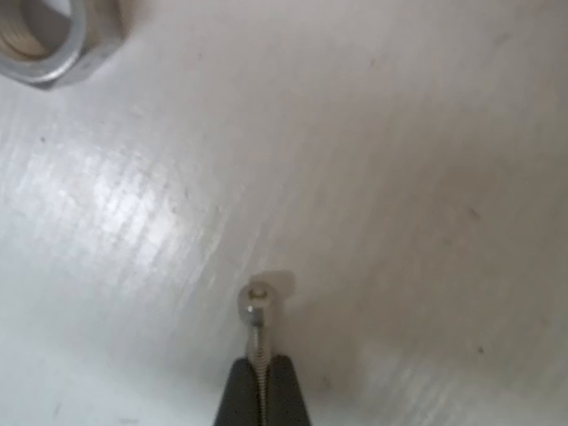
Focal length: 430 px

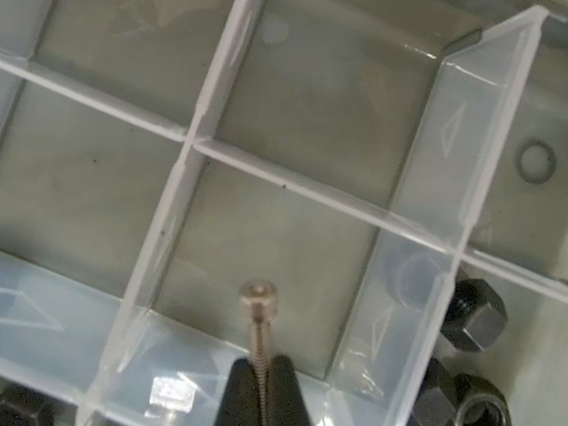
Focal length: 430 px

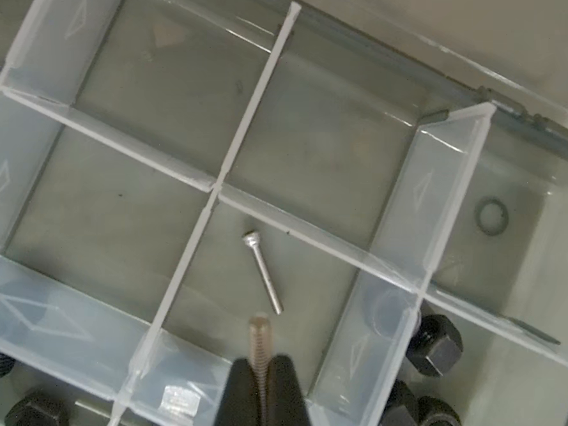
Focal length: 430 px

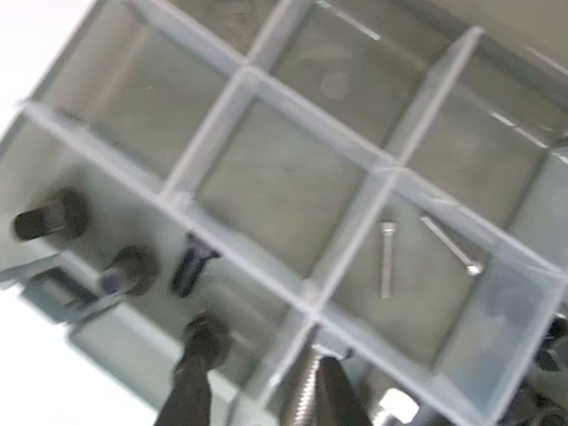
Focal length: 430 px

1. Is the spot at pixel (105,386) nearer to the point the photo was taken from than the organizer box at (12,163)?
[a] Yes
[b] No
[b] No
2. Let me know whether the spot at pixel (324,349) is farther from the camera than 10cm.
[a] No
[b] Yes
[b] Yes
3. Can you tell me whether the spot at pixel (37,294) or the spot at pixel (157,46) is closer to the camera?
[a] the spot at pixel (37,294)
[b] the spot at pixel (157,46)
[a] the spot at pixel (37,294)
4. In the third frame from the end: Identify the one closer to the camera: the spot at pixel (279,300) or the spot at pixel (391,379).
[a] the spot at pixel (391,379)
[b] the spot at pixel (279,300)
[a] the spot at pixel (391,379)
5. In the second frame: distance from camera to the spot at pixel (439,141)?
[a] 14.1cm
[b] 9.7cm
[a] 14.1cm
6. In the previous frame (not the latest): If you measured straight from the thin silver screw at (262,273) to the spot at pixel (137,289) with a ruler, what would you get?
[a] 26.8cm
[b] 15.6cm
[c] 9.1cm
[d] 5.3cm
[d] 5.3cm
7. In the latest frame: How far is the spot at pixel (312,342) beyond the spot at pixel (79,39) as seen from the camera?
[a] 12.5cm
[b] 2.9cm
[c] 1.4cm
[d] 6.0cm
[b] 2.9cm
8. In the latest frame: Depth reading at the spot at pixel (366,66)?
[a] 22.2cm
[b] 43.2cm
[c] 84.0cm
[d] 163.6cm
[a] 22.2cm
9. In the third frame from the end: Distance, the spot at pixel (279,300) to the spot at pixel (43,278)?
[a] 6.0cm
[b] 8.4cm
[b] 8.4cm
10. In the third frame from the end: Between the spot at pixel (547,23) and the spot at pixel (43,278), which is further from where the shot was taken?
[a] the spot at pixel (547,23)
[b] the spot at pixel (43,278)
[b] the spot at pixel (43,278)
